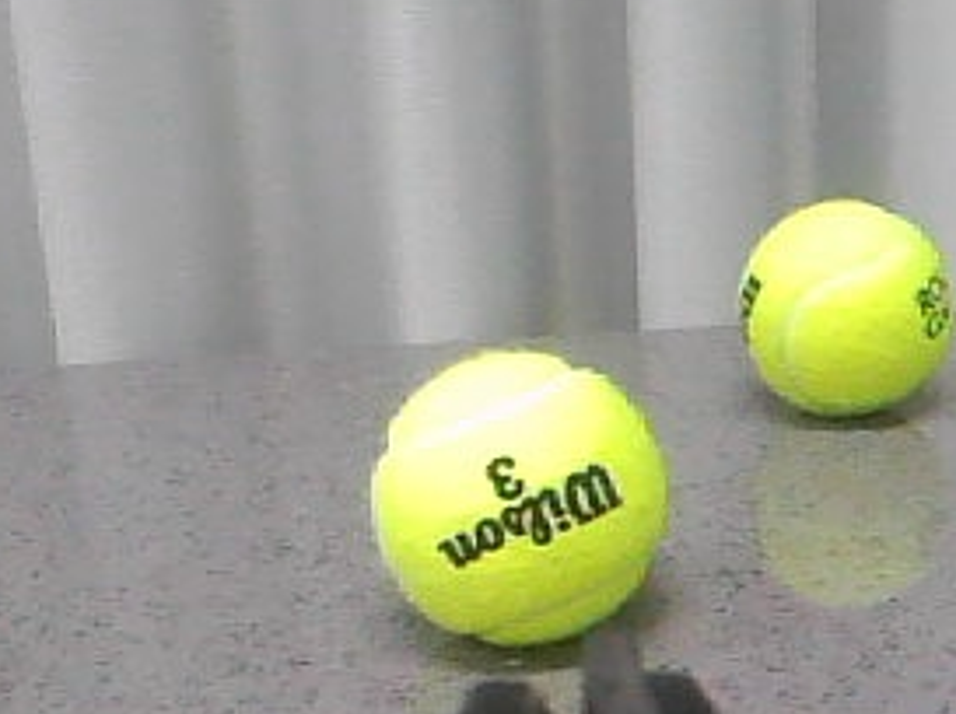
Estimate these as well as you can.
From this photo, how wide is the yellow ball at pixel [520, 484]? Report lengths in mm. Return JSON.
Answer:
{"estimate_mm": 65}
